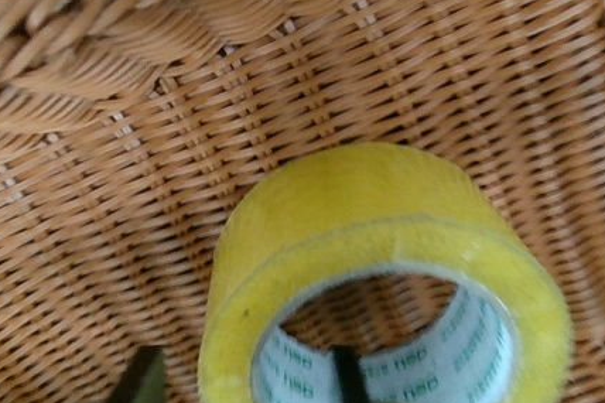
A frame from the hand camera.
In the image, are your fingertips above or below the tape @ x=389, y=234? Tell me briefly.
The fingertips appear below the tape @ x=389, y=234 in the image.

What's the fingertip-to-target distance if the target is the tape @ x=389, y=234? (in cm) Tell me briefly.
Around 6.3 cm to the tape @ x=389, y=234.

